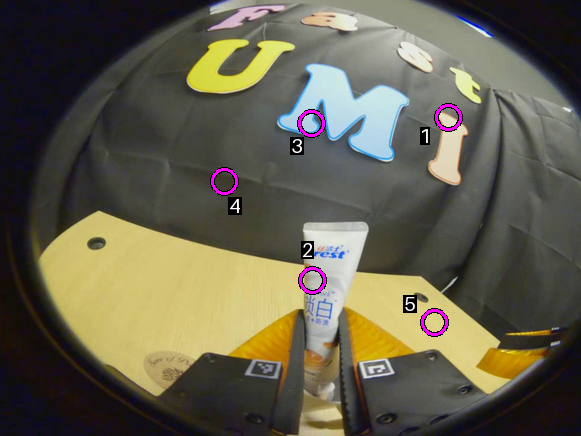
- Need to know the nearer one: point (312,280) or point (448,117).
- point (312,280)
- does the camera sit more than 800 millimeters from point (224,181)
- no
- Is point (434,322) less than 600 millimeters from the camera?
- yes
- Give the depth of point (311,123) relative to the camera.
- approximately 542 millimeters
